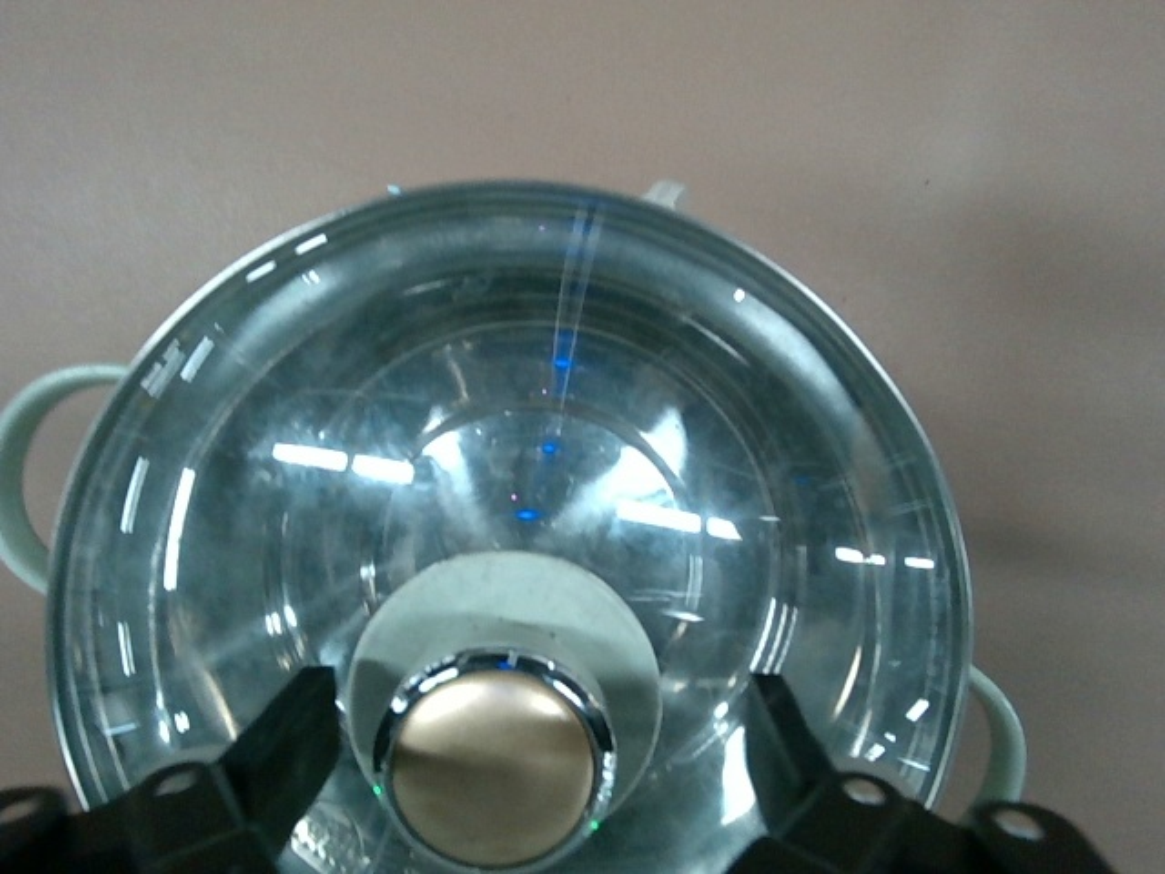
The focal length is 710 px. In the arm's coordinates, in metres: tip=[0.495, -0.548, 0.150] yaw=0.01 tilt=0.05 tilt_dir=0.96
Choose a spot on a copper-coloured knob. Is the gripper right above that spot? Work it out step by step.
Copper-coloured knob: pixel (496, 774)
Going straight down, the gripper lands at: (543, 711)
Error right in the image ≈ -0.008 m
Error up in the image ≈ 0.002 m
Image right, in the arm's axes = (cos(yaw), sin(yaw)) = (cos(0.01), sin(0.01)) = (1.000, 0.010)
Image up, in the arm's axes = (-sin(yaw), cos(yaw)) = (-0.010, 1.000)
Move = error right × image right + error up × image up = -0.008 × (1.000, 0.010) + 0.002 × (-0.010, 1.000) = (-0.008, 0.002) m
New position = tip + move = (0.495, -0.548) + (-0.008, 0.002) = (0.487, -0.546) m
Length of the move = √((-0.008)² + 0.002²) = 0.008 m
Lined up (within 0.02 m)? 0.008 < 0.02, so yes
